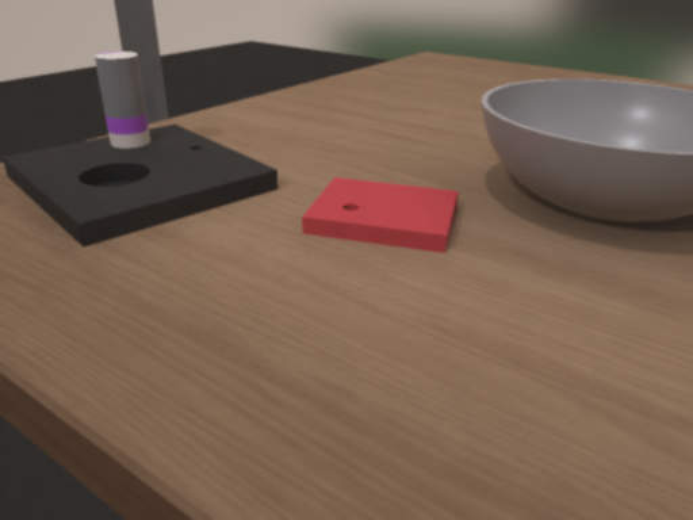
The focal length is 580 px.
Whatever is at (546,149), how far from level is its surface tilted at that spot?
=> Around 77°
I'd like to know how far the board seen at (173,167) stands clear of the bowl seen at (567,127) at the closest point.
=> Around 11.1 cm
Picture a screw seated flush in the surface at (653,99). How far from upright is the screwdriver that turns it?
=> Around 76°
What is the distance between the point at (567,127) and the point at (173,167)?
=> Around 23.3 cm
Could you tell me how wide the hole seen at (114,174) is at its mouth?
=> Around 3.5 cm
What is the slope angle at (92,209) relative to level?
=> Around 0°
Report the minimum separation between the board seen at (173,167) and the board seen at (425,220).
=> Around 3.1 cm
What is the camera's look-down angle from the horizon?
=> Around 29°
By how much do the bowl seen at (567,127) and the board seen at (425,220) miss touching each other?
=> Around 2.7 cm
